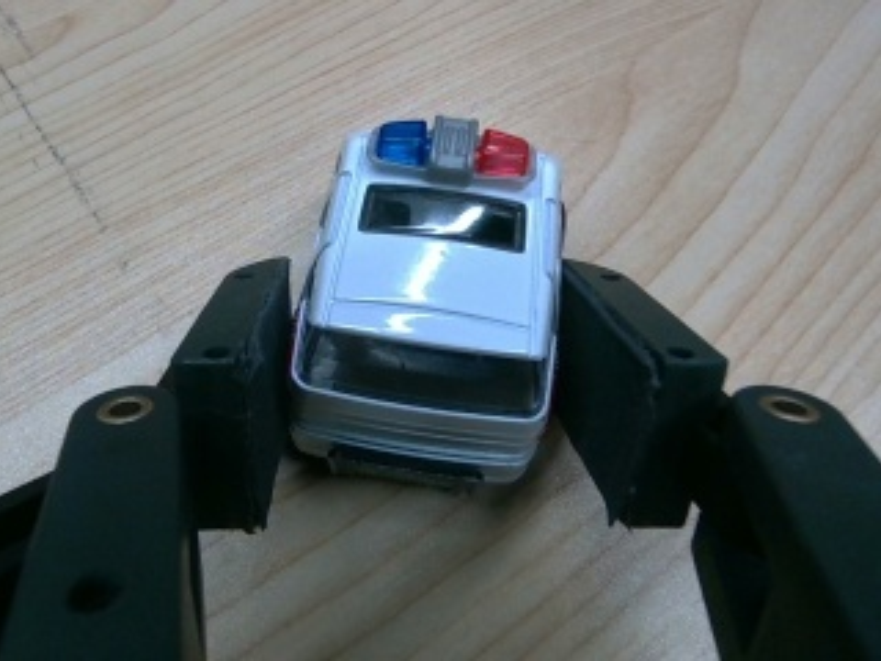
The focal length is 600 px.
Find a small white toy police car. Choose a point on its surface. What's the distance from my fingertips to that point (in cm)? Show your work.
Where the fingertips would meet: pixel (439, 364), depth ≈ 11.2 cm
Small white toy police car: pixel (422, 348), depth ≈ 8.3 cm
Forward = object depth - fingertip depth = 8.3 - 11.2 = -2.9 cm
Right of the fingertips ≈ -0.5 cm
Down from the fingertips ≈ -0.4 cm
Total distance = √(forward² + right² + down²) = √((-2.9)² + (-0.5)² + (-0.4)²) = 3.0 cm
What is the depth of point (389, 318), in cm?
8.3
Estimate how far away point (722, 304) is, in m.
0.115
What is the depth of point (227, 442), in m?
0.073
